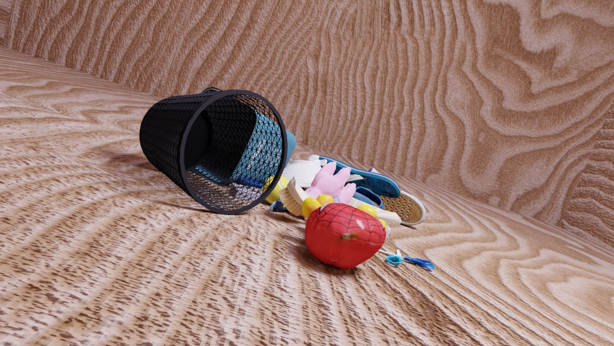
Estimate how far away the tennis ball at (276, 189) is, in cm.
95.4
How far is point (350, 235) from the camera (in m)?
0.683
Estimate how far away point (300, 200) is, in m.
0.855
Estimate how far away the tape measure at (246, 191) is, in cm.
94.5
